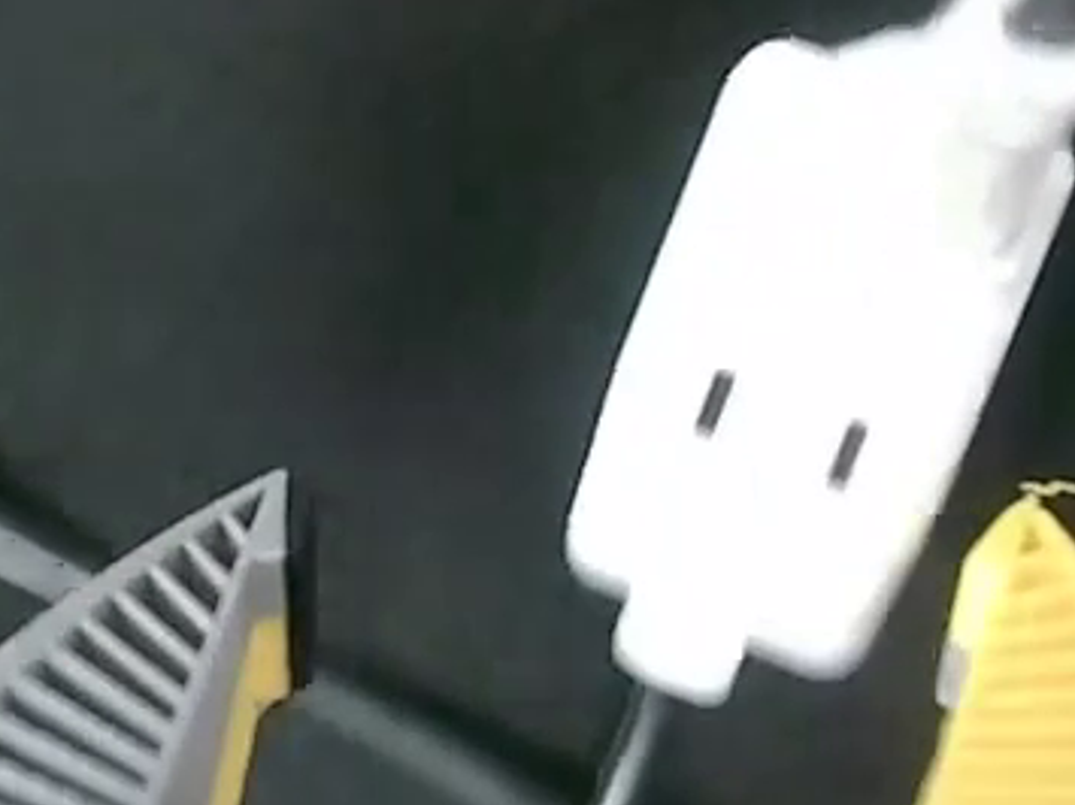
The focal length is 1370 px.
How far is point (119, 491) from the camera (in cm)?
14.9
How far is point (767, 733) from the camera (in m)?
0.138
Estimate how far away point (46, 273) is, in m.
0.149
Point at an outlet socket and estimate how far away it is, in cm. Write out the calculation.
Location: (834, 337)
Endpoints: (665, 237), (990, 386)
Apparent span = √((990 − 665)² + (386 − 237)²) = 358 px
Physical span ≈ 2.9 cm
Distance from the camera = focal length × physical span / apparent span = 1370 × 2.9 / 358 = 11.1 cm
